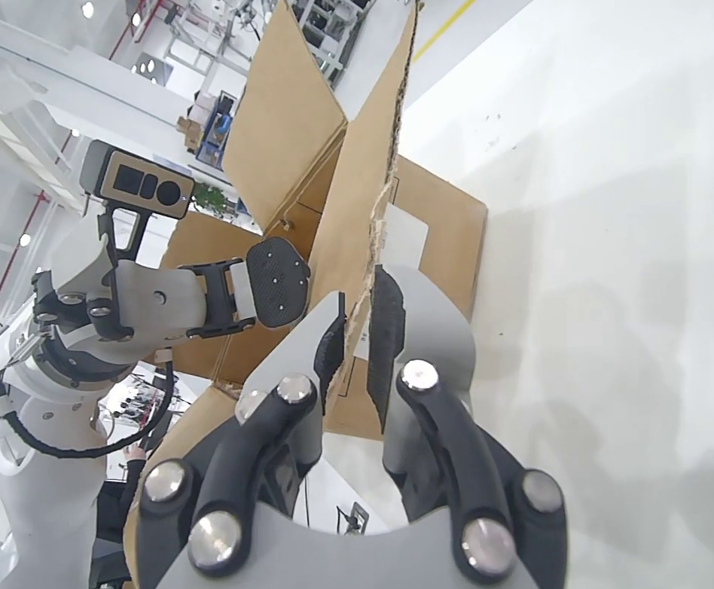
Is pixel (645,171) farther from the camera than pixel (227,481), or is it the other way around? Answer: Pixel (645,171)
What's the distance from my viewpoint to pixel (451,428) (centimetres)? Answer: Approximately 6.9 cm
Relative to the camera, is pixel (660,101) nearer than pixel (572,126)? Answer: Yes
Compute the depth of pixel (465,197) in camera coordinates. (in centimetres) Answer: Approximately 33.8 cm
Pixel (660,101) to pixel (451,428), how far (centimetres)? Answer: Approximately 28.5 cm
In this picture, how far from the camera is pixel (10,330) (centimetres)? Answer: Approximately 22.7 cm
